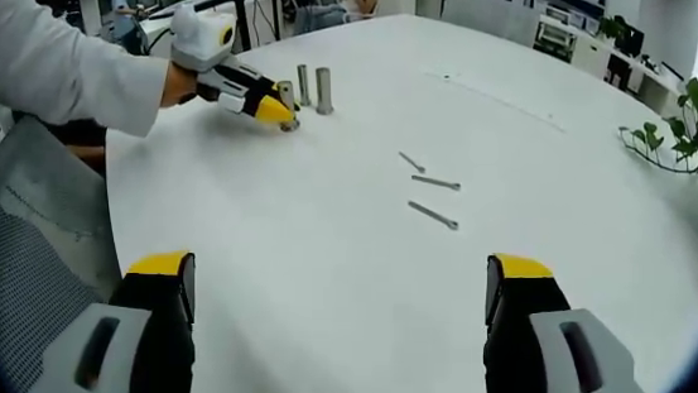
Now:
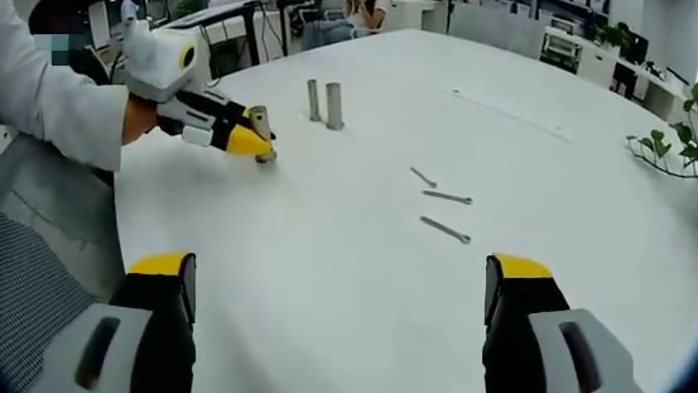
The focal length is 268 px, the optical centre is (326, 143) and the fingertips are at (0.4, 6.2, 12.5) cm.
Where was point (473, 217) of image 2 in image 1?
[463, 205]
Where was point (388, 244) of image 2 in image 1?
[376, 230]
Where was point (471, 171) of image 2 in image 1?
[463, 158]
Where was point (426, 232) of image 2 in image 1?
[415, 219]
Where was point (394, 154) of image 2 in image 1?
[384, 139]
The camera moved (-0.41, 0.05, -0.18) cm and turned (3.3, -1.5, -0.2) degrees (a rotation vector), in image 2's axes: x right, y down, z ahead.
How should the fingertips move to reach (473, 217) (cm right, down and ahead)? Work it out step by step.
Same point in image 1: (463, 205)
Lens distortion: too large to triangulate
Estimated depth ~ 22.4 cm
Right of the camera ~ 14.4 cm
Down from the camera ~ 7.2 cm
Offset = (right, down, depth) - fingertips = (14.4, 7.2, 22.4) - (0.4, 6.2, 12.5) = (14.0, 1.0, 9.9) cm
Between the fingers? no
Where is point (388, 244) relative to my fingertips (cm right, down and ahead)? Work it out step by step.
Same point in image 1: (376, 230)
Lens distortion: small
Corrected for the turn = (376, 230) rotated by (-3.3, 1.5, 0.2) degrees = (384, 248)
Parallax in x = 384 - 388 = -4 px, too small to triangulate
Estimated depth ~ 21.3 cm
Right of the camera ~ 5.3 cm
Down from the camera ~ 8.6 cm
Offset = (right, down, depth) - fingertips = (5.3, 8.6, 21.3) - (0.4, 6.2, 12.5) = (4.9, 2.4, 8.8) cm
Between the fingers? no
